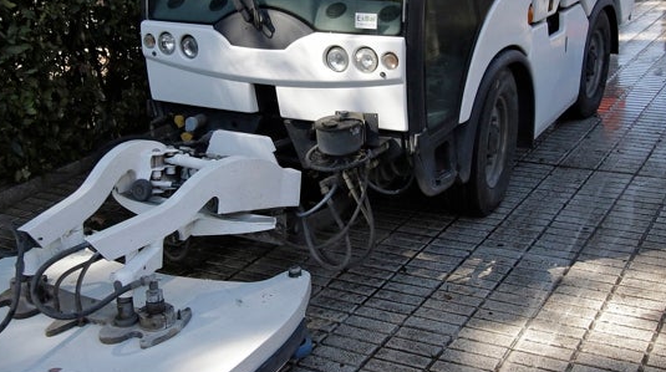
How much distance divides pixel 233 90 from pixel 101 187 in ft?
3.16

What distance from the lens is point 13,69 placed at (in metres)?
5.39

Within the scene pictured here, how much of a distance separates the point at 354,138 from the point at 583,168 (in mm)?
2351

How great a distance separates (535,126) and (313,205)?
177cm

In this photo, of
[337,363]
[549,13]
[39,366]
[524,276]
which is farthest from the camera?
[549,13]

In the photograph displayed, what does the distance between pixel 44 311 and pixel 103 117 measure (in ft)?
9.70

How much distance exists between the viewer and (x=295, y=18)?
4328 millimetres

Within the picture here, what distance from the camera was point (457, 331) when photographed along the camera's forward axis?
4.06 metres

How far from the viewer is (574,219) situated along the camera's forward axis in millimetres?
5240

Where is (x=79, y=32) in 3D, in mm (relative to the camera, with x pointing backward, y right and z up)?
(-5806, -1562, 940)

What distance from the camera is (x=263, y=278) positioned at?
4.60 meters

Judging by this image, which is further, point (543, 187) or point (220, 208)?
point (543, 187)

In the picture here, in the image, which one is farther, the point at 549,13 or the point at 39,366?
the point at 549,13

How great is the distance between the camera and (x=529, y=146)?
584 centimetres

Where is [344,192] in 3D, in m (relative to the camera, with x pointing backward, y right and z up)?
(-5.00, 0.05, -0.03)

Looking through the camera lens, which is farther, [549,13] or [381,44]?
[549,13]

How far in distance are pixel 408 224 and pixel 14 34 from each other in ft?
7.97

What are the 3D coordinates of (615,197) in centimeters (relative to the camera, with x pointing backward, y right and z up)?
(-557, 159, -5)

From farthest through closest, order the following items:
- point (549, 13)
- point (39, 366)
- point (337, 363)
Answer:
point (549, 13), point (337, 363), point (39, 366)

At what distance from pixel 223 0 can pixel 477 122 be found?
1.41 metres

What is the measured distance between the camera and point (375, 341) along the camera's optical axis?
13.0 ft

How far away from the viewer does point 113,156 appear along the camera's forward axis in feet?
12.7

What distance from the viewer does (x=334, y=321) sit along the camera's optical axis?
414cm
